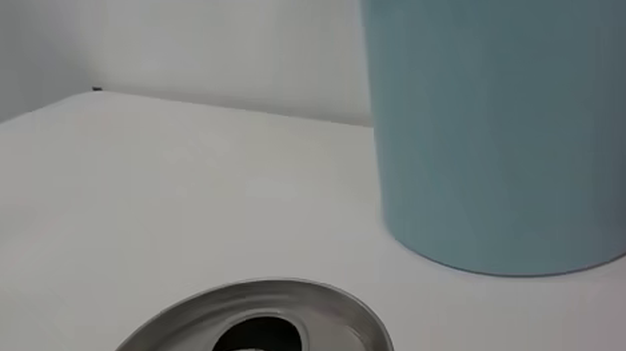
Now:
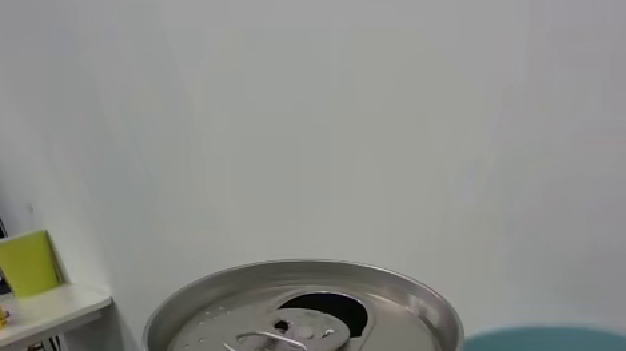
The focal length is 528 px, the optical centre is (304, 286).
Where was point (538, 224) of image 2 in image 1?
out of view
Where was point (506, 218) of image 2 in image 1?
out of view
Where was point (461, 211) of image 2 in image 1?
out of view
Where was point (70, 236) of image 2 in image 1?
out of view
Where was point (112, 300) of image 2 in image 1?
out of view
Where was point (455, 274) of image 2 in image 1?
out of view
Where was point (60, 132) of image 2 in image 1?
out of view
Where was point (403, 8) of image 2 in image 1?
out of view
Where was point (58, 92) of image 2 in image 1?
out of view
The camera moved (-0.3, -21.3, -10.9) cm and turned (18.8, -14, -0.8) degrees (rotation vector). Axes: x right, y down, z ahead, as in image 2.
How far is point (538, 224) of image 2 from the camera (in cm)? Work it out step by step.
Match in image 1: out of view, so can't triangulate
Depth by eye ≈ 37.7 cm
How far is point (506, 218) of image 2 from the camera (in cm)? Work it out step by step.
Match in image 1: out of view, so can't triangulate
Depth by eye ≈ 39.6 cm
